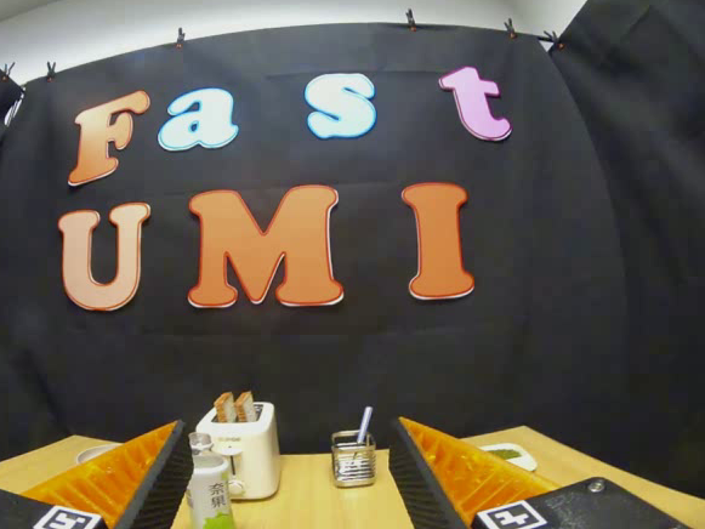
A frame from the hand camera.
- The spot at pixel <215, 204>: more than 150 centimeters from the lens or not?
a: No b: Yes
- a
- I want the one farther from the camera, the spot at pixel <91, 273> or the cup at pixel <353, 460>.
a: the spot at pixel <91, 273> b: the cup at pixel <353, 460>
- a
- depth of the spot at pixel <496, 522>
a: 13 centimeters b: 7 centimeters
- b
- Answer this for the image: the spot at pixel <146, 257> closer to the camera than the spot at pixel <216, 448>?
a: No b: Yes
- a
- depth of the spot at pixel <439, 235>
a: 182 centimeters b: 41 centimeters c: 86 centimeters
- c
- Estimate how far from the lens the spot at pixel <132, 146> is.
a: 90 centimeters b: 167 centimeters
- a
